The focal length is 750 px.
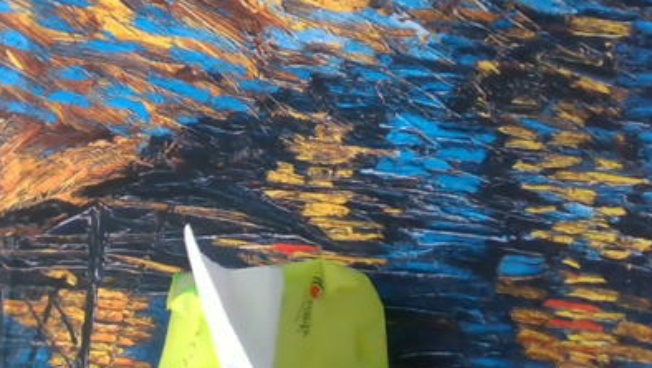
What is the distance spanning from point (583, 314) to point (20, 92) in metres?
0.315

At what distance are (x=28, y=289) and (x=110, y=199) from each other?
0.062 m

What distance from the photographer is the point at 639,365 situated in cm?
38.1

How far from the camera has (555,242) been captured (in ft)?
1.277

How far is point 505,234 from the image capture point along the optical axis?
38.9 cm

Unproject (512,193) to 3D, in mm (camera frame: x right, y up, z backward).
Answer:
(95, -5, -393)

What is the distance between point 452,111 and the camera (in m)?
0.399

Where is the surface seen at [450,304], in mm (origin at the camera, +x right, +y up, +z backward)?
(63, -61, -382)

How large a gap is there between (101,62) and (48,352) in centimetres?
15.6

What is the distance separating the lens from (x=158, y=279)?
381mm

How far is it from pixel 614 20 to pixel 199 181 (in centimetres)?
23.5

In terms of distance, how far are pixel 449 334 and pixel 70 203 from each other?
207mm

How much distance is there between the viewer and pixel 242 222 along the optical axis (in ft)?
1.270

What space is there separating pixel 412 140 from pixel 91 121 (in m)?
0.171

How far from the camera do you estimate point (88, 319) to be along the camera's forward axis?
0.376 m

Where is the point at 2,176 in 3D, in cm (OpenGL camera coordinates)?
(-17.2, 0.4, -38.7)

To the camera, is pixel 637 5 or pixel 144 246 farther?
pixel 637 5

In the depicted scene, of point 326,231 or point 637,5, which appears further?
point 637,5

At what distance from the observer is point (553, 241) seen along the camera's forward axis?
0.389m

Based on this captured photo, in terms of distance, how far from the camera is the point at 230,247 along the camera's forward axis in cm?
38.5
